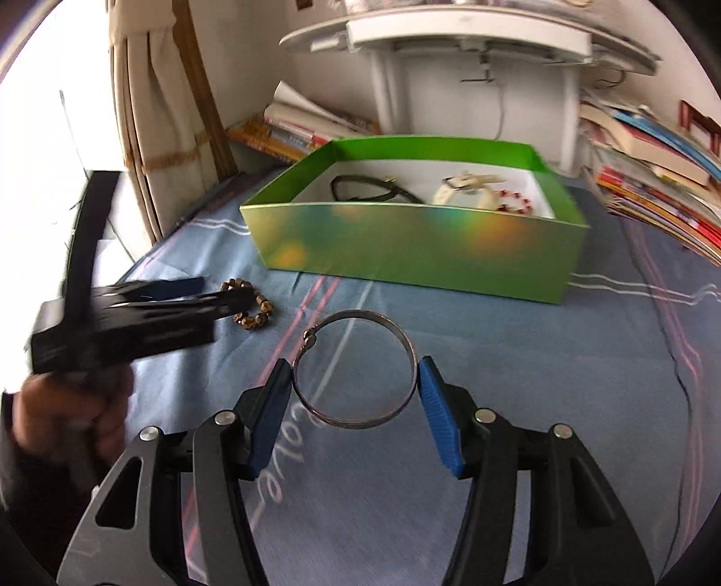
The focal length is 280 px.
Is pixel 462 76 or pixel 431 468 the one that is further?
pixel 462 76

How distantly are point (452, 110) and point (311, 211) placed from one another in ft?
1.446

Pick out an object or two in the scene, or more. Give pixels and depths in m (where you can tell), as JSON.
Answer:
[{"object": "tabletop", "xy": [585, 405]}, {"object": "green box", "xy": [419, 252], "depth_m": 0.194}, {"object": "silver bangle", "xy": [356, 368]}]

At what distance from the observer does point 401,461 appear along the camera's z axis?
0.129 m

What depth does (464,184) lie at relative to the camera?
22.0cm

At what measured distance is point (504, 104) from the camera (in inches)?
15.08

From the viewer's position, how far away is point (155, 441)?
54mm

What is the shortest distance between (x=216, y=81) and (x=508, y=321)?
2.072 feet

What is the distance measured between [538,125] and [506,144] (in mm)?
238

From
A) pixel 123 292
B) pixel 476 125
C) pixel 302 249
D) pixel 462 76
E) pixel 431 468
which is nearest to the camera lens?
pixel 431 468

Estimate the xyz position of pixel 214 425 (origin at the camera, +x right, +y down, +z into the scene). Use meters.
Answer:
(-0.041, 0.038, 0.066)

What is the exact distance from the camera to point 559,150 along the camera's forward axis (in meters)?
0.382

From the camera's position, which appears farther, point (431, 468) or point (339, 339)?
point (339, 339)

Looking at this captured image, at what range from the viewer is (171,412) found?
0.166m

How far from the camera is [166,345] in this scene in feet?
0.372

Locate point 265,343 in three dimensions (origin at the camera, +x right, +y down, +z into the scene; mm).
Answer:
(-71, 39, 206)

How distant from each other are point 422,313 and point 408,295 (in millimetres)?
21

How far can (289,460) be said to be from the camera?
137 millimetres
